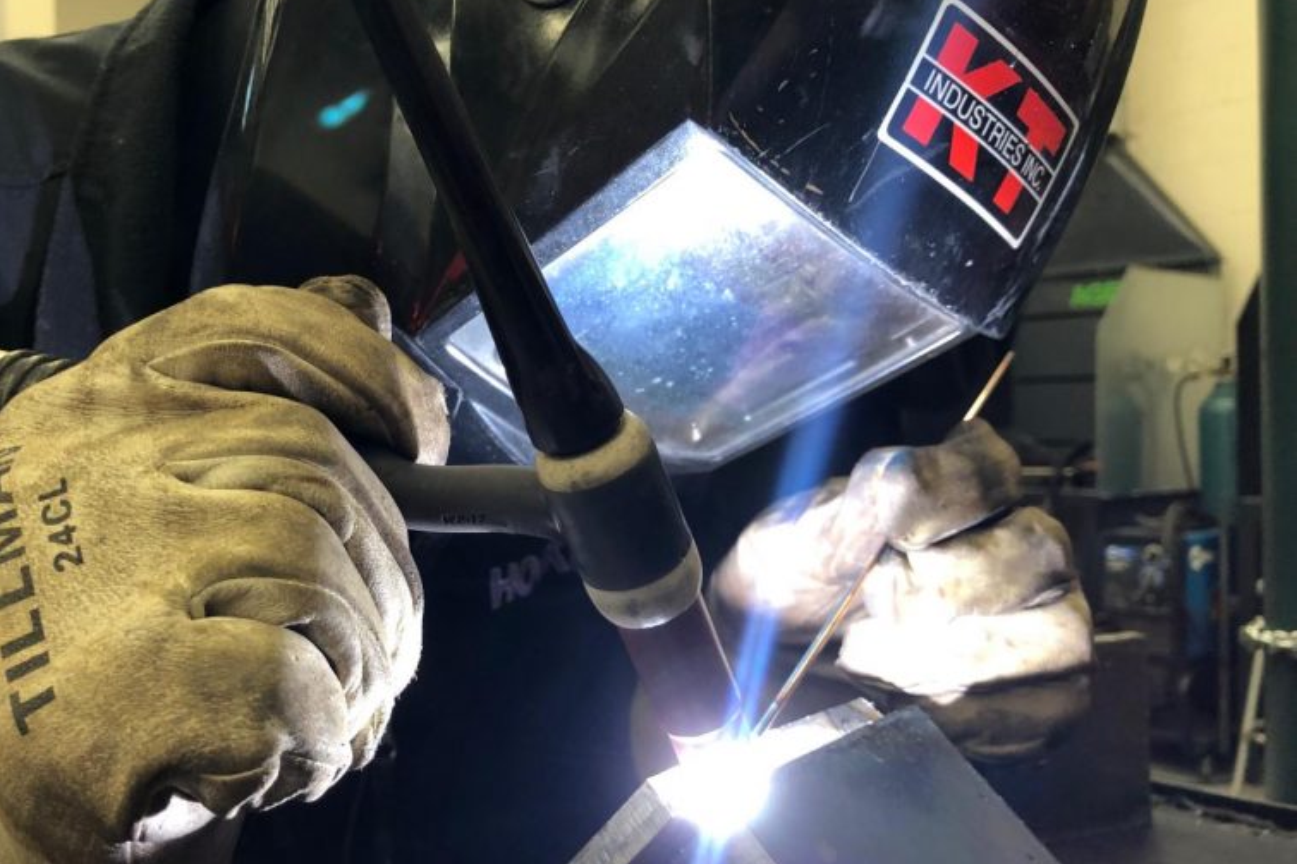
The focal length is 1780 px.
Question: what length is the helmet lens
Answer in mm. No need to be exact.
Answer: 152 millimeters

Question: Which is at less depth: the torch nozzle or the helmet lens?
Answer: the torch nozzle

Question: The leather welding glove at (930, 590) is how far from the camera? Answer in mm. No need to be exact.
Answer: 623 millimeters

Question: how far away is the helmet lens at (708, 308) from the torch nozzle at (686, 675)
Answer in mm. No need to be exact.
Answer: 142 millimeters

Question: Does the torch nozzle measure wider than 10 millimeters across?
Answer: yes

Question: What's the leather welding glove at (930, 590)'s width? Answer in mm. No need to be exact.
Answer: 123 millimeters

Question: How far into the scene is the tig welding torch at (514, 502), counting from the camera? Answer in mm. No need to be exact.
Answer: 406 millimeters

